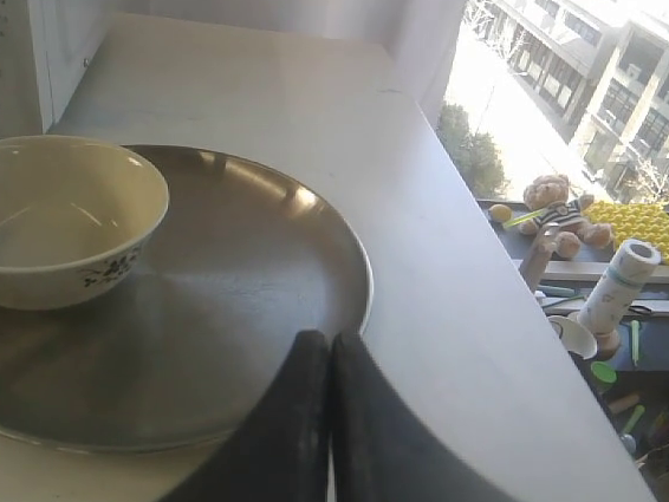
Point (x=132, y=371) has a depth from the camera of 273mm.
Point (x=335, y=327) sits 317mm from the camera.
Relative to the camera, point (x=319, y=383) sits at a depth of 95mm.
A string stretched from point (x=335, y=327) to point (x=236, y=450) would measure 243mm.
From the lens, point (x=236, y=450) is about 76mm away.
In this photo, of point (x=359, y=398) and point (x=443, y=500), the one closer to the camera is point (x=443, y=500).
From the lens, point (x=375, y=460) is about 75mm away.
